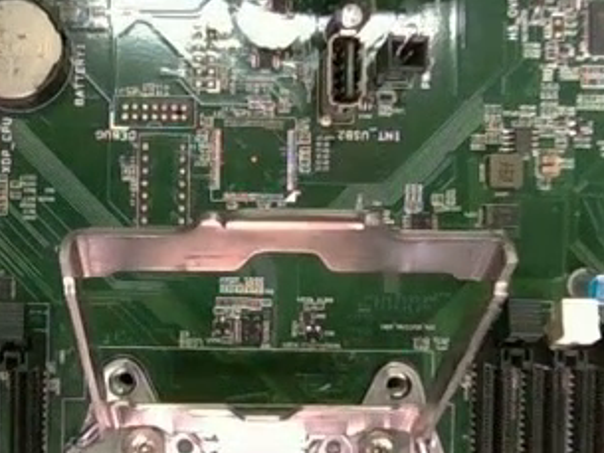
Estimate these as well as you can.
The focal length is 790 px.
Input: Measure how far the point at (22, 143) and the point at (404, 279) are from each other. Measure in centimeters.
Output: It's about 8.3 centimeters.
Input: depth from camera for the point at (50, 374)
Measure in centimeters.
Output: Maybe 15.3 centimeters.
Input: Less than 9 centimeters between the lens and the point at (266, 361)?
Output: no
